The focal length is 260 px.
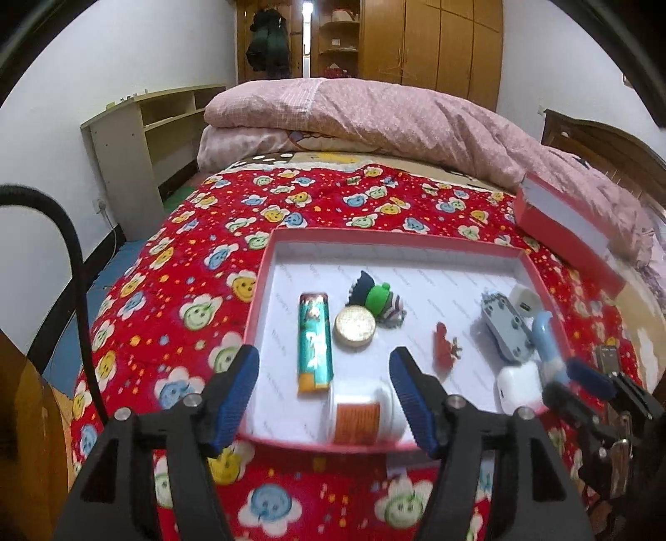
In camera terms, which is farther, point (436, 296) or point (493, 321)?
point (436, 296)

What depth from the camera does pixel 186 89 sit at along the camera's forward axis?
3.039 ft

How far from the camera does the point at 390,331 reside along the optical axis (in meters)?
0.20

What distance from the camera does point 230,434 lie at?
7.2cm

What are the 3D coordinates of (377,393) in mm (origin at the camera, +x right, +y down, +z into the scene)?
(30, 59, 128)

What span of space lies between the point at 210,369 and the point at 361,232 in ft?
0.56

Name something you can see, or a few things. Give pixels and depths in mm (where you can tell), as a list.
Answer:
- small red toy (443, 348): 176 mm
- green lighter (315, 341): 178 mm
- grey plate (504, 329): 177 mm
- blue handle (545, 337)
- red tray (258, 300): 185 mm
- white case (518, 387): 143 mm

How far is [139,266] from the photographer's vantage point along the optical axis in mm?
260

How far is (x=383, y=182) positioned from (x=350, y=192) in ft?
0.23

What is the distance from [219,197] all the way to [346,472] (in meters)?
0.40

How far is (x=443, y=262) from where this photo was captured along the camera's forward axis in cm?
24.2

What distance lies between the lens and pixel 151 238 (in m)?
0.32

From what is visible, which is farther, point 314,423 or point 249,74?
point 249,74

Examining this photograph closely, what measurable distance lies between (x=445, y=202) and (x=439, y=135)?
300 mm

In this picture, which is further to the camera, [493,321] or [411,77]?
[411,77]

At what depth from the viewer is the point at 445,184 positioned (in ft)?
1.46

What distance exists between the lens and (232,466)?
12.9 centimetres

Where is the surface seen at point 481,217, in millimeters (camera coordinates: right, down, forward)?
(278, -118, 373)
